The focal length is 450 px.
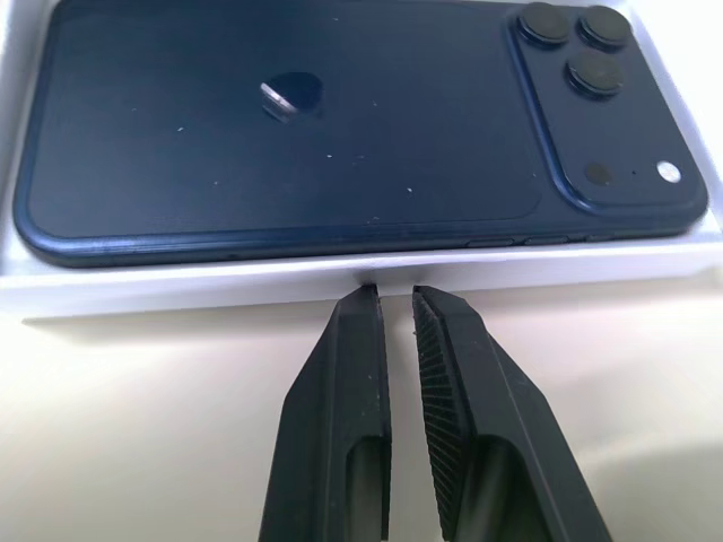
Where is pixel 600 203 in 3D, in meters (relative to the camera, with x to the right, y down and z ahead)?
(0.056, -0.015, 0.101)

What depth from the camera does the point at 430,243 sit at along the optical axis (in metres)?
0.091

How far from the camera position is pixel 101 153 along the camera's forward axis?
0.088 m

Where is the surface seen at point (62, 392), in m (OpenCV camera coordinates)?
(-0.064, 0.026, 0.096)

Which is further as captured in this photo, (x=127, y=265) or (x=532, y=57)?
(x=532, y=57)

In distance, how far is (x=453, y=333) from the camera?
2.80 inches

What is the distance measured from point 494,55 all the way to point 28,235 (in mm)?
112

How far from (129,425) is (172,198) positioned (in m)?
0.050

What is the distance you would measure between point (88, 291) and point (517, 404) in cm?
7.8

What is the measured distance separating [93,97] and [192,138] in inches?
0.91

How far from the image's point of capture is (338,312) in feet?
0.247

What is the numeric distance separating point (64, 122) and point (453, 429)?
0.094 m

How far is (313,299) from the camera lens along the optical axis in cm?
9.6

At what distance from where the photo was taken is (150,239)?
0.082m

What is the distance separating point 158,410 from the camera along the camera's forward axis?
0.315 feet

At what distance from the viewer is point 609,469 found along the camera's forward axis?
0.332ft

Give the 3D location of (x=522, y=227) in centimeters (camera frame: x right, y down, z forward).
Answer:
(3.5, -0.9, 9.5)

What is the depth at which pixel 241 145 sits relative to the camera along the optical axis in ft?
0.304

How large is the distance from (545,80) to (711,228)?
0.190 feet
